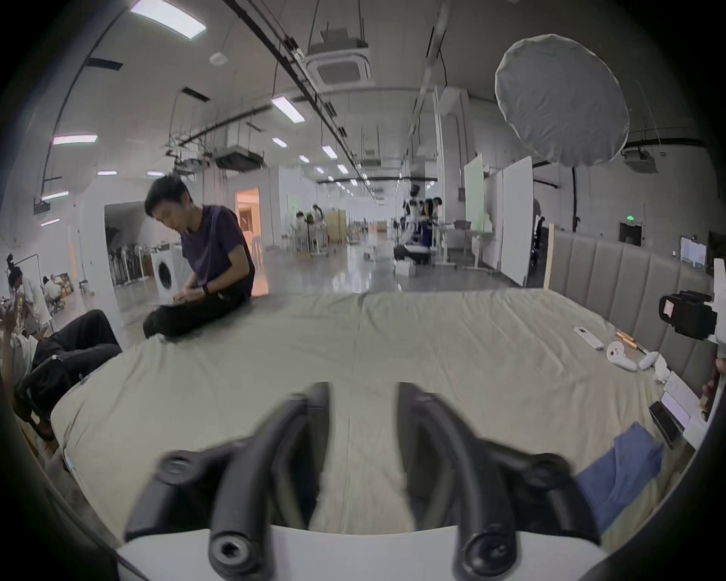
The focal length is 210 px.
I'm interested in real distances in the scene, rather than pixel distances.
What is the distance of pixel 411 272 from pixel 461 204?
342.1cm

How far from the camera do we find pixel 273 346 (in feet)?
1.937

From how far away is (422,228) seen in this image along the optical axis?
4162mm

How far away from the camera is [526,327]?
0.614 metres

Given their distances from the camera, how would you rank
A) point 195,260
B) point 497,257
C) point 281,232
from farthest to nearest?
point 281,232 → point 497,257 → point 195,260

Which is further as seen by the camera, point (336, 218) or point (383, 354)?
point (336, 218)

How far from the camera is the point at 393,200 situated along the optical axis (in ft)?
22.573

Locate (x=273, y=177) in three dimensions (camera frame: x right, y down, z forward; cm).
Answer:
(-294.5, -376.9, 609.2)

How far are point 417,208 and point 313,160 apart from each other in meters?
5.252

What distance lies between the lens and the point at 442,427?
66 mm

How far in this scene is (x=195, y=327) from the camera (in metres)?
0.685

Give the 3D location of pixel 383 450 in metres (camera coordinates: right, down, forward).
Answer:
(0.033, 0.253, 0.282)

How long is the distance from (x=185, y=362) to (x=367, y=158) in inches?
330.45

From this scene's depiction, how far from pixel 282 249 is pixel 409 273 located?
4.973 metres

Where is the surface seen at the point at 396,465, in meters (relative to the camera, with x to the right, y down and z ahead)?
(0.050, 0.262, 0.255)

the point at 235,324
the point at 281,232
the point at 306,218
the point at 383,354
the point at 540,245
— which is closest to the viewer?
the point at 383,354

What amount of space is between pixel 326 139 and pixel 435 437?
26.640ft

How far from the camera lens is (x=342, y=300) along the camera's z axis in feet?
3.113

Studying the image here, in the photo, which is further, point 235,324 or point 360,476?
point 235,324

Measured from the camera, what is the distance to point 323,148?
644.0 centimetres

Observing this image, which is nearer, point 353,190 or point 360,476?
point 360,476

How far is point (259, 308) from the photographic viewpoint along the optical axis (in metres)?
0.887

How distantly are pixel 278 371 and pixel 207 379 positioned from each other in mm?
197
